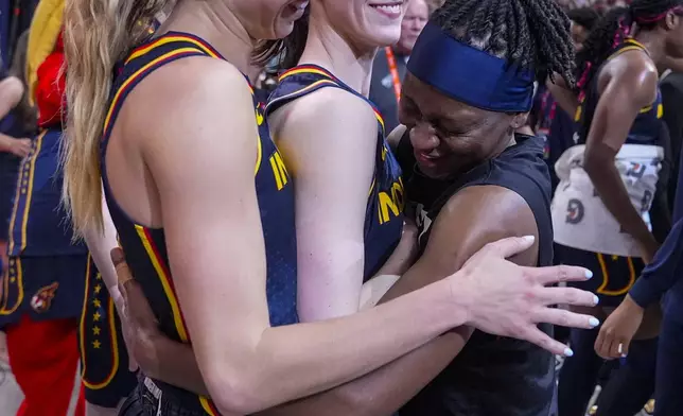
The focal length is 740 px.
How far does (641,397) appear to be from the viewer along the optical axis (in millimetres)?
2688

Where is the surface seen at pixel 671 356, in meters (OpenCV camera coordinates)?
(0.93, 0.42, 2.09)

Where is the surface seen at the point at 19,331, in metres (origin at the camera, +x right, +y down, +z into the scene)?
(-1.00, 0.38, 2.30)

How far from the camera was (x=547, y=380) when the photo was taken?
1.38m

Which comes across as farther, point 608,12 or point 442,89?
point 608,12

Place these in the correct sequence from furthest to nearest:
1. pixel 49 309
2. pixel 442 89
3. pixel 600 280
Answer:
pixel 600 280 → pixel 49 309 → pixel 442 89

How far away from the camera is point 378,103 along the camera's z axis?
9.95 feet

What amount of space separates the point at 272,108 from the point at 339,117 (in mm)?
149

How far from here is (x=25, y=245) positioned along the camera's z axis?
7.26 feet

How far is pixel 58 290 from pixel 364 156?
4.79ft

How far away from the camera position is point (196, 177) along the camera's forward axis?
2.97 ft

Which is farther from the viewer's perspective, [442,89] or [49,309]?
[49,309]

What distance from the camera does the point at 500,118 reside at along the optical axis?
1279mm

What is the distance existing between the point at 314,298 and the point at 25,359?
1.57 m

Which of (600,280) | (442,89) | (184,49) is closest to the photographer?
(184,49)

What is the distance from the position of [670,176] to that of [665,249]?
1.30 m

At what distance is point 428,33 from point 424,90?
0.37ft

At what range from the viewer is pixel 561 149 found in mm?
4164

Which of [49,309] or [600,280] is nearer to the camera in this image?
[49,309]

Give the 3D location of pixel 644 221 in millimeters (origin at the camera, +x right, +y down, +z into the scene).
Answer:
(1136, 50, 2777)

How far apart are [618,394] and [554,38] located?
1.83 m

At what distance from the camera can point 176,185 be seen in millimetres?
916

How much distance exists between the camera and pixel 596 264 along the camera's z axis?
115 inches
